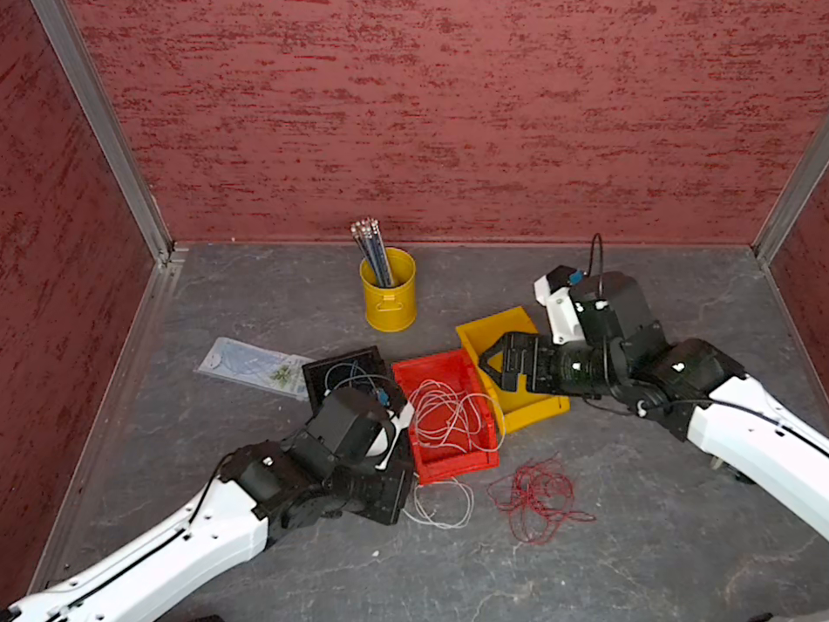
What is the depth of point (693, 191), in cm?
117.5
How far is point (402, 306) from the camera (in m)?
1.045
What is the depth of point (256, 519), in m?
0.526
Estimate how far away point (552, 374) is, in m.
0.697
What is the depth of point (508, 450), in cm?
96.3
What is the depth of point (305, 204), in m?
1.198
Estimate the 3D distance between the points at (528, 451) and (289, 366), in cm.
41.0
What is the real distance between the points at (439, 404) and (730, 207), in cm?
68.5
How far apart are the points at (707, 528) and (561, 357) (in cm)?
41.0
